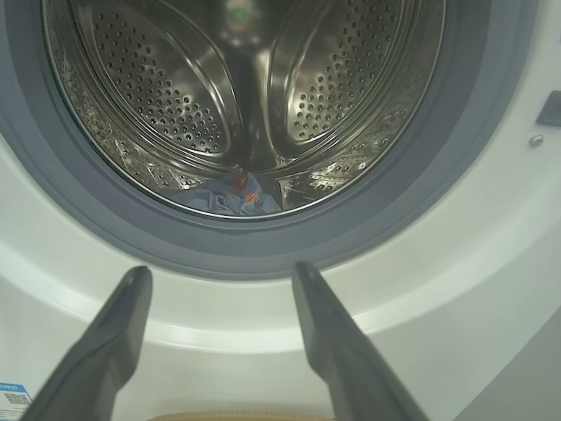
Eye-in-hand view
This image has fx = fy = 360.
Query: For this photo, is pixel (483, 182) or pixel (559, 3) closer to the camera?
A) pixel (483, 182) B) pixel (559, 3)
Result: B) pixel (559, 3)
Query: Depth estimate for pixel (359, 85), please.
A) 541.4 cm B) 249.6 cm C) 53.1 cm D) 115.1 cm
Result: C) 53.1 cm
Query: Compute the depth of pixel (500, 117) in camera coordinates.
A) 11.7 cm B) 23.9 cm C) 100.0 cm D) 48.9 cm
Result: B) 23.9 cm
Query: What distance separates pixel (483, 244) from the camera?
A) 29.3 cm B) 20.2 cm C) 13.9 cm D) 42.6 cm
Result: A) 29.3 cm
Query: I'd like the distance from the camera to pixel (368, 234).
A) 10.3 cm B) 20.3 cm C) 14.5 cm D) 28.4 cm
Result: D) 28.4 cm
